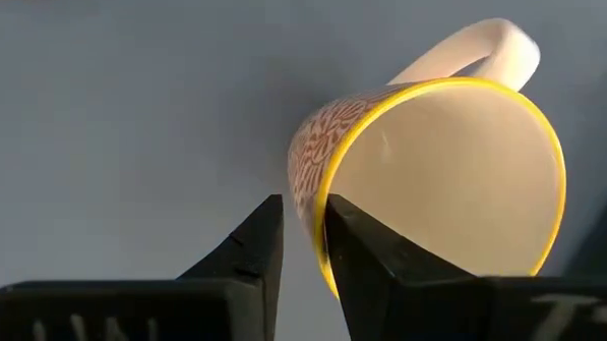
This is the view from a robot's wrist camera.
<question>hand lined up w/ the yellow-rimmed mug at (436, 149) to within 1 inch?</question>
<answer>Nope</answer>
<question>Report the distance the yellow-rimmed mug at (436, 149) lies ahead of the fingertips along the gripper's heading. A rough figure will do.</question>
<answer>5 centimeters</answer>
